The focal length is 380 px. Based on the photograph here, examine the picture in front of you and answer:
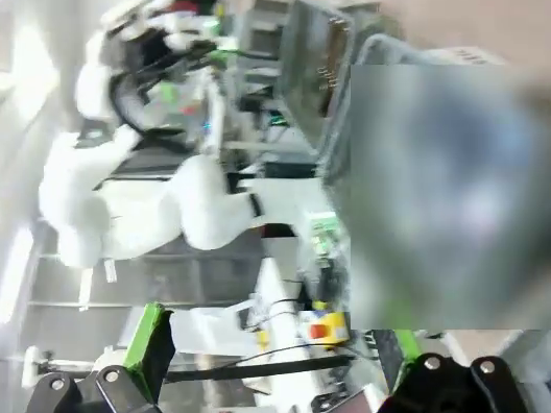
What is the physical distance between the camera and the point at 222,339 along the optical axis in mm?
1124

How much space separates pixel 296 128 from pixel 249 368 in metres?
0.44

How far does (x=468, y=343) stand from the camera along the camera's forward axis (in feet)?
1.21

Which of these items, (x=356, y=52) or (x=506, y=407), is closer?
(x=506, y=407)

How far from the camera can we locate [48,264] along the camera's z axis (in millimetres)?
3075

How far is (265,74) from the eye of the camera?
2.13 meters

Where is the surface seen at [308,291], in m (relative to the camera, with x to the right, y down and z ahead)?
(0.097, 0.249, 1.090)

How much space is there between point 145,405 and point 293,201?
83.9 centimetres

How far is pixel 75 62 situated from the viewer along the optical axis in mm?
4225

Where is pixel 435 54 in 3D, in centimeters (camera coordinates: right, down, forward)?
(15.7, -14.7, 32.7)

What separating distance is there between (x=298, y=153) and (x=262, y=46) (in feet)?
2.23

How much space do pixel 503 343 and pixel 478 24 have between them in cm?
32.9

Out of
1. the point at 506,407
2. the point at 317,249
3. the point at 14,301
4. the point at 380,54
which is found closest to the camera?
the point at 506,407

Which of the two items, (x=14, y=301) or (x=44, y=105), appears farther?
(x=44, y=105)

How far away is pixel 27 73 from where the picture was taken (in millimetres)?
2794

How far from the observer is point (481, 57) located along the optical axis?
1.044ft

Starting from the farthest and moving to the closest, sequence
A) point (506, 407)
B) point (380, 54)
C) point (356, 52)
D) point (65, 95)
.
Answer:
point (65, 95) > point (356, 52) > point (380, 54) > point (506, 407)

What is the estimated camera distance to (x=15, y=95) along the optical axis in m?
2.58

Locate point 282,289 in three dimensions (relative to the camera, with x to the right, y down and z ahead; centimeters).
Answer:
(2.0, 23.9, 107.6)

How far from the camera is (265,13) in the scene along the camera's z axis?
216.1 centimetres

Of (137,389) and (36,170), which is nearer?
(137,389)

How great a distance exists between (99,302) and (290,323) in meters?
2.78

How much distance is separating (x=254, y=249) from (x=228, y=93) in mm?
2143
